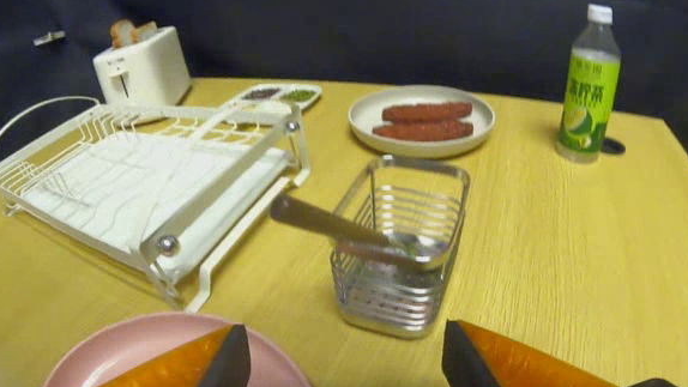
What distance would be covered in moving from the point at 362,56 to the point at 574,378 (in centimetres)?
71.6

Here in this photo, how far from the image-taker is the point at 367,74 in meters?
0.725

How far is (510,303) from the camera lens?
26.8cm

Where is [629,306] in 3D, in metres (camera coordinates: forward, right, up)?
(0.239, 0.226, -0.106)

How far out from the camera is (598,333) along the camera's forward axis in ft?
0.739

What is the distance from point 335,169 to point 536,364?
372 millimetres

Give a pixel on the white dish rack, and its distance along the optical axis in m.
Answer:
[146,177], 0.467 m

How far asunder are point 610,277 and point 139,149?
2.048 feet

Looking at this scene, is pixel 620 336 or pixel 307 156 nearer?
pixel 620 336

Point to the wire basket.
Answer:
[402,246]

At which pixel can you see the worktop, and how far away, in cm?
(590, 267), 28.2 cm

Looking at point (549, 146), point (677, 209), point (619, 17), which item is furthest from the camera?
point (619, 17)

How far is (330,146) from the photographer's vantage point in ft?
1.633

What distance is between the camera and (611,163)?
1.332ft

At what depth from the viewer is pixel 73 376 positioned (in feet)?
0.647

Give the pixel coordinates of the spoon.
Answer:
(338,225)

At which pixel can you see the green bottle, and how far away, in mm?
[590, 88], 363 mm

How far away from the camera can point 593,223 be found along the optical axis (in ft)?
1.070

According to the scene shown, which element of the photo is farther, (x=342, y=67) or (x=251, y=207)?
(x=342, y=67)

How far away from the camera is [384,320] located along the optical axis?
0.255 metres

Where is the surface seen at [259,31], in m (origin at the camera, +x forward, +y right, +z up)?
(0.725, -0.174, 0.377)

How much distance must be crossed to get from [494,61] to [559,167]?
331mm
